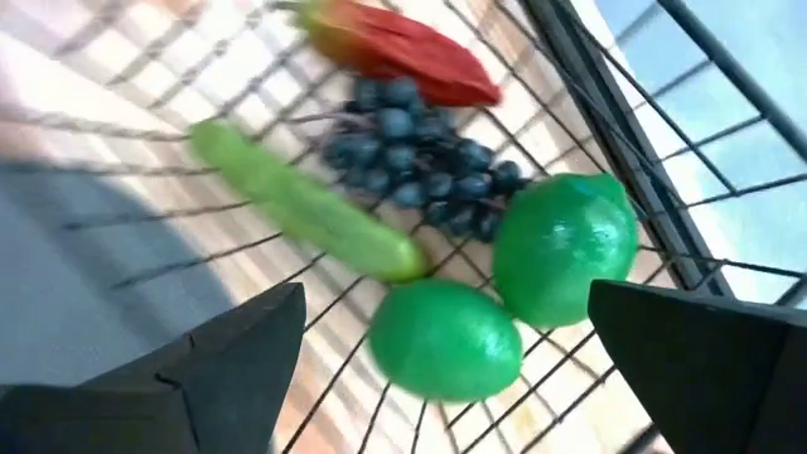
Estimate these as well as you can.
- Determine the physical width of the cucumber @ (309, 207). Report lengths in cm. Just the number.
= 4
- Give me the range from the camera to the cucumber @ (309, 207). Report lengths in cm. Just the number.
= 23
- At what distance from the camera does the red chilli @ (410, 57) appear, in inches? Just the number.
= 9
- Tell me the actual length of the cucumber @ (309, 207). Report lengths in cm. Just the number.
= 16
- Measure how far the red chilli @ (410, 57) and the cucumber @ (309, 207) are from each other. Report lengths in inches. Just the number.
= 4
